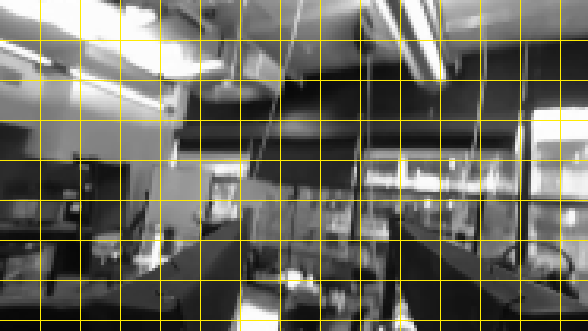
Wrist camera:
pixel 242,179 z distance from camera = 3.9 m
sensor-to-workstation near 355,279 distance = 2.5 m
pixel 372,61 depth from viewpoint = 3.5 m
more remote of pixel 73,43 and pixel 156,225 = pixel 156,225
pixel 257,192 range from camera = 4.0 m
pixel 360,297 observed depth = 2.4 m
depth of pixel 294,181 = 3.9 m
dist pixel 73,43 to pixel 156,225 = 2.3 m
